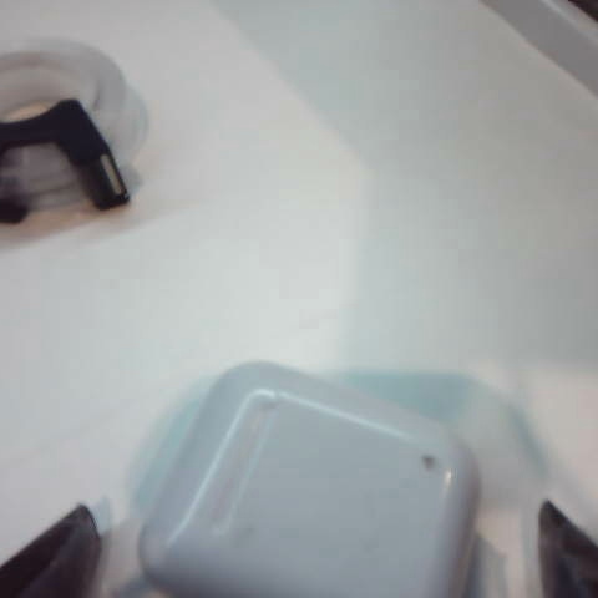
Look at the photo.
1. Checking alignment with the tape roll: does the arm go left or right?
The tape roll? left.
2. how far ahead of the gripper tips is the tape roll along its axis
The tape roll is 3.6 inches ahead.
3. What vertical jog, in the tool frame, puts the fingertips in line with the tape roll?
Go 2.3 inches up.
